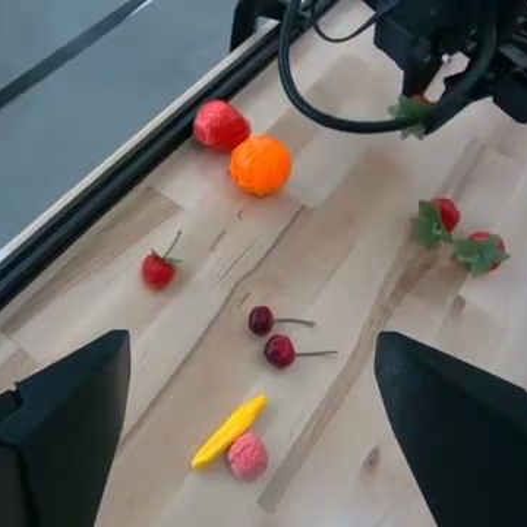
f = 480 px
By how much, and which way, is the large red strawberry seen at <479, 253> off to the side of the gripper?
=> Right by 20.0 centimeters.
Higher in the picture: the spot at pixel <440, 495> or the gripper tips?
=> The gripper tips.
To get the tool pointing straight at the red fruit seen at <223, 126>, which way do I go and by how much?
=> Left by 0.1 centimeters, up by 3.1 centimeters.
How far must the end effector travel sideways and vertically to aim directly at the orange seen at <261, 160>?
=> Right by 3.0 centimeters, up by 0.5 centimeters.
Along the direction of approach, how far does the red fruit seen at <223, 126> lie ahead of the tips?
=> 33.6 centimeters.
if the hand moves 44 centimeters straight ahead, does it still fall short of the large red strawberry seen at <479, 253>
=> No.
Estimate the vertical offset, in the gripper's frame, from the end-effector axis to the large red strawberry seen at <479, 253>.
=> Down by 6.0 centimeters.
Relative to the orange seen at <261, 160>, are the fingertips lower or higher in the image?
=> Lower.
